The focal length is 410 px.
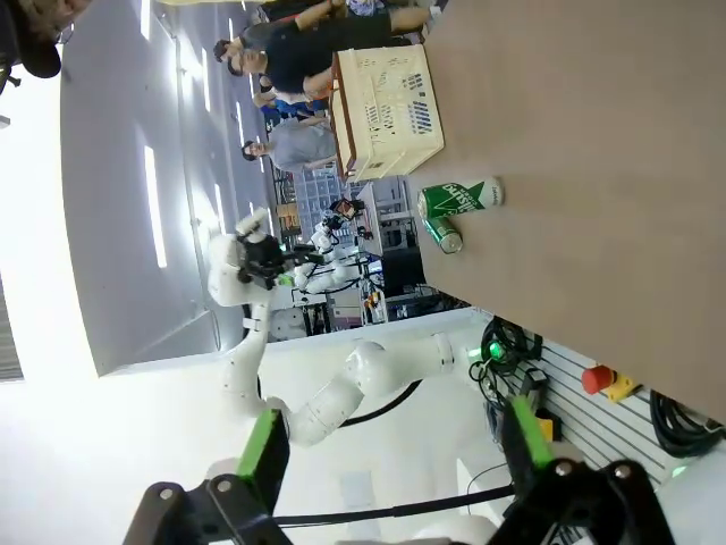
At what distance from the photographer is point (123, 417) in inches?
52.85

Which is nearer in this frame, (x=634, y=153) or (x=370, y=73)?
(x=634, y=153)

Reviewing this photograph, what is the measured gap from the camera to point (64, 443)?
4.461 ft

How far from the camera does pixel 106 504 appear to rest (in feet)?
4.39

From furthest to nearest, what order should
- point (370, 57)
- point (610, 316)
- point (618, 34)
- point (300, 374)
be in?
point (300, 374) → point (370, 57) → point (610, 316) → point (618, 34)

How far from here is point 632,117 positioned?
0.32 metres

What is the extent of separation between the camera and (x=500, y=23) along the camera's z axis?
1.758 feet

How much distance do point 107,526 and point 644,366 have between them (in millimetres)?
1932

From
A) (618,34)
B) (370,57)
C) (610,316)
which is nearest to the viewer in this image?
(618,34)

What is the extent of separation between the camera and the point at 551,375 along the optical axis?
0.77 meters

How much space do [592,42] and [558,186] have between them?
0.713 ft

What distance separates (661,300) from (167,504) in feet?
1.45

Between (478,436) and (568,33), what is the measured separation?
1189mm

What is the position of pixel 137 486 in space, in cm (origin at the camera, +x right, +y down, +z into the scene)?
(-84.2, 78.5, 133.0)

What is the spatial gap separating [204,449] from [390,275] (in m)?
2.44

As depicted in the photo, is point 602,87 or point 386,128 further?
point 386,128

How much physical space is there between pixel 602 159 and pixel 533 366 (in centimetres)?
55.9

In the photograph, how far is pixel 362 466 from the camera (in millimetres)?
1249

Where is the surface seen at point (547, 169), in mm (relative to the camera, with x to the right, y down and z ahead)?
(281, -167, 537)

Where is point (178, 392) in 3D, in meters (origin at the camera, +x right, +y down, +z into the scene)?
(-0.610, 0.373, 1.326)

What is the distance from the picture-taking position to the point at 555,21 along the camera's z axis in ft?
1.29

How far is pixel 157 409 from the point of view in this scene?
133.1cm

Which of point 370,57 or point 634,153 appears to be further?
point 370,57
